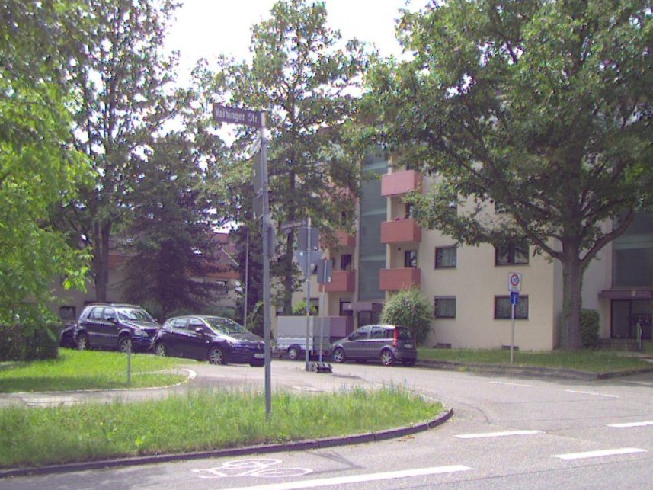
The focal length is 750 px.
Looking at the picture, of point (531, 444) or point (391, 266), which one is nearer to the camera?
point (531, 444)

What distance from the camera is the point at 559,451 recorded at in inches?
362

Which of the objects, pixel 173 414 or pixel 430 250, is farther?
pixel 430 250

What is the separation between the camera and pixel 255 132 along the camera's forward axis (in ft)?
33.4

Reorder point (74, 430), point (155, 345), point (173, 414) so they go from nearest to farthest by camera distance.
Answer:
1. point (74, 430)
2. point (173, 414)
3. point (155, 345)

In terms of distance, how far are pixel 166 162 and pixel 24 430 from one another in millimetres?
36222

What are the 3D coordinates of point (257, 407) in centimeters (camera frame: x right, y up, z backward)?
(-95, -212, -1005)

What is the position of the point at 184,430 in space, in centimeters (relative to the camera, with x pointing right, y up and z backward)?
(-168, -211, -864)

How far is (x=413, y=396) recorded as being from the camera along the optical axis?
42.1ft

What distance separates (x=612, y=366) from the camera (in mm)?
24219

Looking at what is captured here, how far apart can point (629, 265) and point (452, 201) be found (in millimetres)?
9971

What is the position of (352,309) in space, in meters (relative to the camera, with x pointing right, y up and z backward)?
(1.55, -3.84, -46.92)

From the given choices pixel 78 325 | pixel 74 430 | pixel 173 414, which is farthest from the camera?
pixel 78 325

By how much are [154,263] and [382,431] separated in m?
42.0

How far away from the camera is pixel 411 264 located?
1719 inches

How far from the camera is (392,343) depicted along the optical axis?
92.3 feet

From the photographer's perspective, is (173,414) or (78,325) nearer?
(173,414)

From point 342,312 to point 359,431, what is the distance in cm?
3684

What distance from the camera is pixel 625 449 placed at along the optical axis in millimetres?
9363

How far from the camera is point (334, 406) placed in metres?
10.8

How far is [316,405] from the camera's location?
1066cm

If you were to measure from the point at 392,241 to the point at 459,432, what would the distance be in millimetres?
35777

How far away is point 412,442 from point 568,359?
1629 cm
